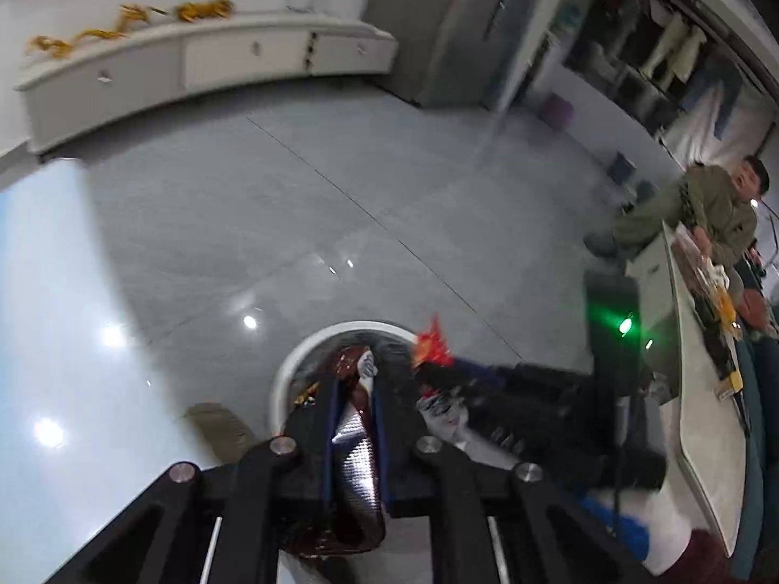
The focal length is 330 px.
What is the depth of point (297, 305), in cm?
73.4
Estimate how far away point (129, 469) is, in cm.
12.0
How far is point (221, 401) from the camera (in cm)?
56.9
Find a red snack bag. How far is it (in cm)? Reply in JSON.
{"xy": [431, 349], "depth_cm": 24.7}
